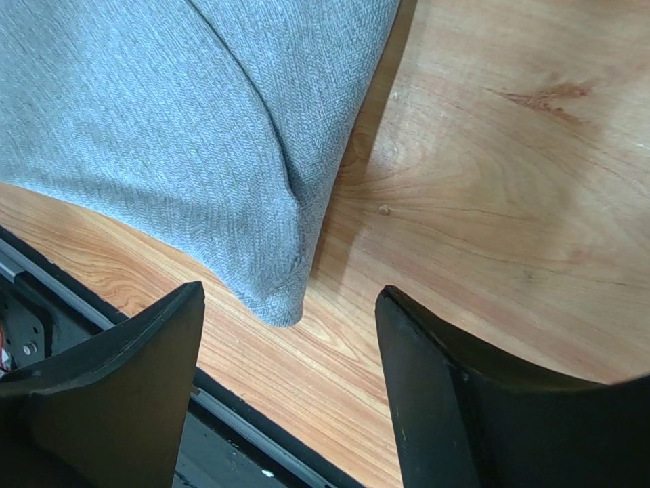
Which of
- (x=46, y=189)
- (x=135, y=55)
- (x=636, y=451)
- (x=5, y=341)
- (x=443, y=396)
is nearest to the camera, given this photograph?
(x=636, y=451)

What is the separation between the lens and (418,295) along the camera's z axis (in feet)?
0.60

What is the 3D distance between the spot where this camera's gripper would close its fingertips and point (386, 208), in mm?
57

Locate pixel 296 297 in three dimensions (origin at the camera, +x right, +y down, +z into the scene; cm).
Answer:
(-1.2, 2.2, 18.2)

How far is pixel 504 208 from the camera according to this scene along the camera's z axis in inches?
6.25

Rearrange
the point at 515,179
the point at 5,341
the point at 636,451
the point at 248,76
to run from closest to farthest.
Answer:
the point at 636,451, the point at 515,179, the point at 248,76, the point at 5,341

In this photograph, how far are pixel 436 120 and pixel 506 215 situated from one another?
0.04 meters

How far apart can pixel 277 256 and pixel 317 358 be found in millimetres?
69

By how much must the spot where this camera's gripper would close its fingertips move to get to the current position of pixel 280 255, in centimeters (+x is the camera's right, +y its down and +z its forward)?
(-0.5, -1.2, 2.9)

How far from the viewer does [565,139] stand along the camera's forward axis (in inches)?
5.67

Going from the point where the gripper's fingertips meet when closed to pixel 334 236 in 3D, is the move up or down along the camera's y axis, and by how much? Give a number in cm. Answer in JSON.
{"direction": "up", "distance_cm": 2.0}

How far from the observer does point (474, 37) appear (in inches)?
5.74

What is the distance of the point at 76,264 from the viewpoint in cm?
29.2

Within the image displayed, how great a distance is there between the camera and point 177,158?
212mm

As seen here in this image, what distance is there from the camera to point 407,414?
0.11m

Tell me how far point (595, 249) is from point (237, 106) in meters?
0.15

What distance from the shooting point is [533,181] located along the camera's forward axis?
152 millimetres

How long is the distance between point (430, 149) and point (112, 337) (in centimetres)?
12.4

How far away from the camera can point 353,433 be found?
22.5 cm

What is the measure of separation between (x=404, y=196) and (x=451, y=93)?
41mm

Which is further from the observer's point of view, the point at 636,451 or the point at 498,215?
the point at 498,215

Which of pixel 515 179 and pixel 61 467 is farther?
pixel 515 179

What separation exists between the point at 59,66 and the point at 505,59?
0.23 metres

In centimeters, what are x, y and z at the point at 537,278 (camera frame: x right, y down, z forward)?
(7.5, 1.2, 16.1)

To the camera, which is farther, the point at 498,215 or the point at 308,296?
the point at 308,296

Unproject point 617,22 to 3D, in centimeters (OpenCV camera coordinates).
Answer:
(8.3, -6.3, 13.0)

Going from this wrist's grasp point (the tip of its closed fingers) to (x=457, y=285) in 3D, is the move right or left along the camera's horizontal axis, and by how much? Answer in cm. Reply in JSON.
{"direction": "right", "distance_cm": 6.4}
